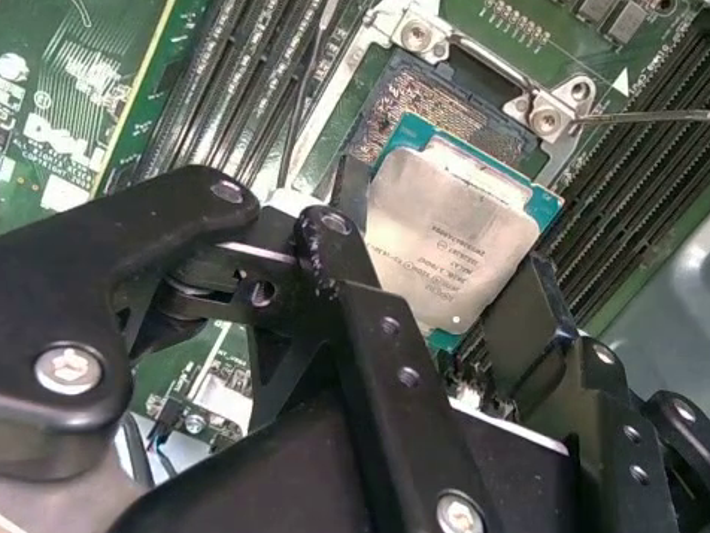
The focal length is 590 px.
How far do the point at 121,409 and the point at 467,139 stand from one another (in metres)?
0.142

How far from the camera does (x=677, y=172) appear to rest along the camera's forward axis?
0.590ft

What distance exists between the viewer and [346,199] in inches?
5.24

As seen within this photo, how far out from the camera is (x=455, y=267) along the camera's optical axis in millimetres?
148

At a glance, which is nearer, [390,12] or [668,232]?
[390,12]

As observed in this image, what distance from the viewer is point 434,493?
6.4 cm

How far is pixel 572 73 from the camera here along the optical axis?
173mm

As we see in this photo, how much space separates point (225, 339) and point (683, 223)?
0.168 meters

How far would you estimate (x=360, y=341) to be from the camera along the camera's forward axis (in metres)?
0.083

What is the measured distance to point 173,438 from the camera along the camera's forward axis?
253 millimetres

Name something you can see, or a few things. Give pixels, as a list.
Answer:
- thin lever (700,114)

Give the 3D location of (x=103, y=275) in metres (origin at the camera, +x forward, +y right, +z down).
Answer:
(0.079, -0.032, 0.001)

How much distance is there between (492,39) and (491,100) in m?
0.018

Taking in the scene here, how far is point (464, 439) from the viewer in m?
0.074

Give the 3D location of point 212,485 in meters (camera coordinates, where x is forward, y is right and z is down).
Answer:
(0.063, -0.015, 0.023)

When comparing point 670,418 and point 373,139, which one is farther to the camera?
point 373,139

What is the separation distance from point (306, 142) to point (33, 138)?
0.087m
